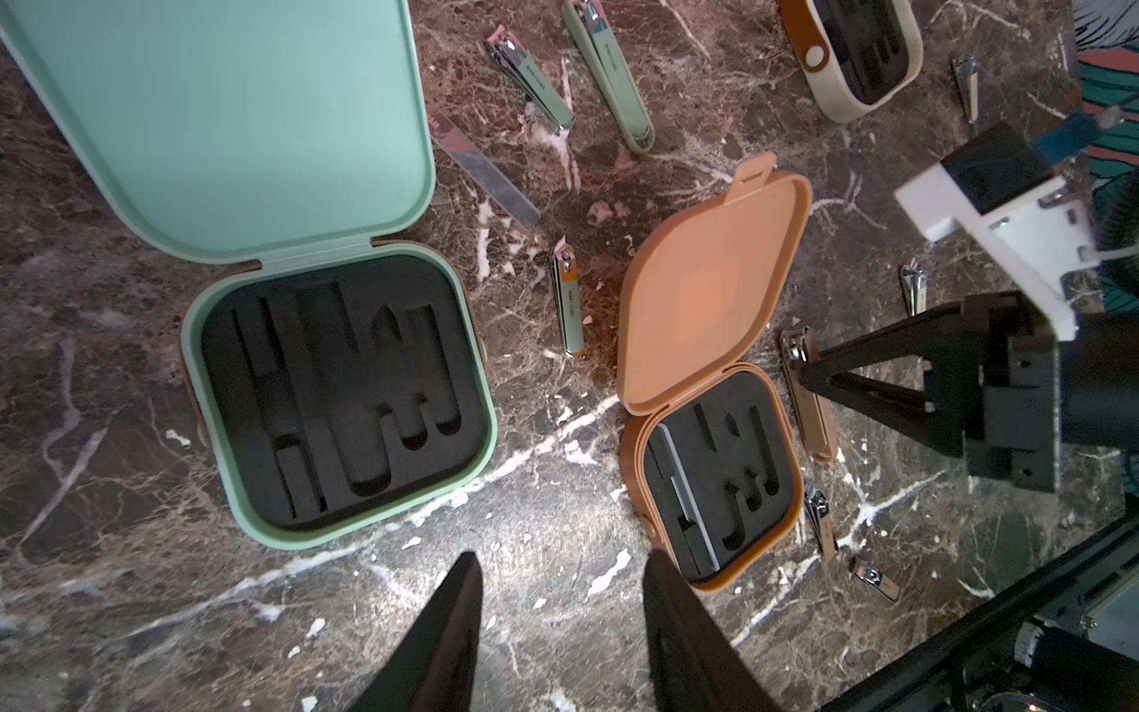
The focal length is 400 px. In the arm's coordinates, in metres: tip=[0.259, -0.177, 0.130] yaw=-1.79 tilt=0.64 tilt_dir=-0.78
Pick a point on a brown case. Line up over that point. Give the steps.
Brown case: pixel (706, 277)
Where the gripper would land: (482, 476)
Offset right in the picture ≈ 0.090 m
Offset up in the picture ≈ 0.085 m
Picture right, in the arm's axes = (cos(yaw), sin(yaw)) = (cos(-1.79), sin(-1.79)) = (-0.217, -0.976)
Picture up, in the arm's axes = (-sin(yaw), cos(yaw)) = (0.976, -0.217)
Move = offset right * picture right + offset up * picture up = 0.090 * (-0.217, -0.976) + 0.085 * (0.976, -0.217) = (0.063, -0.106) m
Target = tip + move = (0.259, -0.177) + (0.063, -0.106) = (0.322, -0.283) m
Length of the move = sqrt(0.063^2 + (-0.106)^2) = 0.123 m
Lined up already (within 0.02 m)? 0.123 >= 0.02, so no
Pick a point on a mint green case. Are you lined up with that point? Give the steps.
Mint green case: pixel (239, 117)
Where the gripper would land: (482, 476)
Offset right in the picture ≈ -0.090 m
Offset up in the picture ≈ 0.127 m
Picture right, in the arm's axes = (cos(yaw), sin(yaw)) = (cos(-1.79), sin(-1.79)) = (-0.217, -0.976)
Picture up, in the arm's axes = (-sin(yaw), cos(yaw)) = (0.976, -0.217)
Move = offset right * picture right + offset up * picture up = -0.090 * (-0.217, -0.976) + 0.127 * (0.976, -0.217) = (0.143, 0.060) m
Target = tip + move = (0.259, -0.177) + (0.143, 0.060) = (0.402, -0.117) m
Length of the move = sqrt(0.143^2 + 0.060^2) = 0.155 m
Lined up (within 0.02 m)? 0.155 >= 0.02, so no
